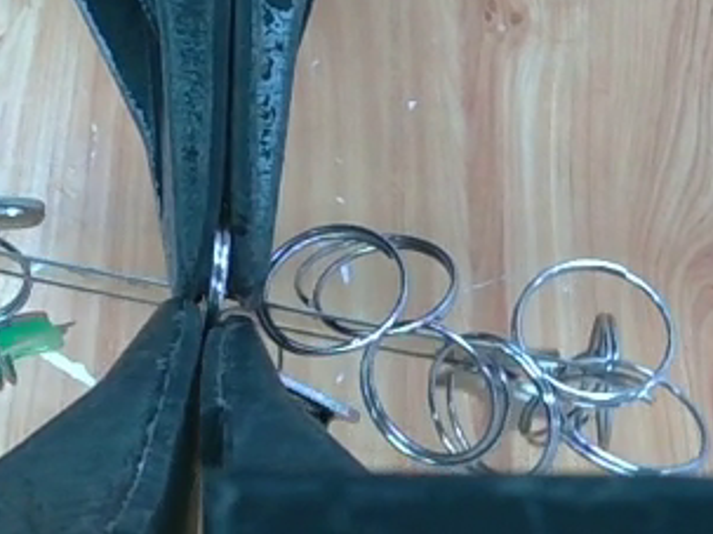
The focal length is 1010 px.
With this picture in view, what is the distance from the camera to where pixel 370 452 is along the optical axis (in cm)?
36.1

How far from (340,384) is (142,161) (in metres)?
0.107

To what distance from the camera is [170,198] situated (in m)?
0.139

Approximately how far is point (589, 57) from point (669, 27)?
0.128 feet

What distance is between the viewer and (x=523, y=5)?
0.408 m

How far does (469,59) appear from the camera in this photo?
39.8 cm

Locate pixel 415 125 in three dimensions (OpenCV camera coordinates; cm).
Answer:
(2.1, -5.4, 38.7)

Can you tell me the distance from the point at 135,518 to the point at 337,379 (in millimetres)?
287

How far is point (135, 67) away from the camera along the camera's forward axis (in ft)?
0.527

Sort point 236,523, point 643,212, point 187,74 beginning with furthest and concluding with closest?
point 643,212 → point 187,74 → point 236,523

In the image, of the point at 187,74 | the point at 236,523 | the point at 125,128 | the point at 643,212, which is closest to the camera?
the point at 236,523

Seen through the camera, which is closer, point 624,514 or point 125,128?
point 624,514

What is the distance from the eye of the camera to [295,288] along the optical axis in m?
0.365

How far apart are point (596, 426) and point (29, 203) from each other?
219mm

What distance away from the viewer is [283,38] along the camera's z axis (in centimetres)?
13.1

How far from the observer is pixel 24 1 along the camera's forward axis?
1.186 ft

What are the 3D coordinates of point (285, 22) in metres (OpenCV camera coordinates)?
(-0.009, -0.032, 0.130)

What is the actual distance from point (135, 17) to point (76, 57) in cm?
21.4

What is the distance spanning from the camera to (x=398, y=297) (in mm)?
370

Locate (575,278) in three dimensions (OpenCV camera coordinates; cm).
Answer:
(8.0, 0.4, 39.0)

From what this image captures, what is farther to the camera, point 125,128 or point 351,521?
point 125,128

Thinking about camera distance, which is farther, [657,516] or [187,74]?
[187,74]

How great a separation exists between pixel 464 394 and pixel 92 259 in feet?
0.463
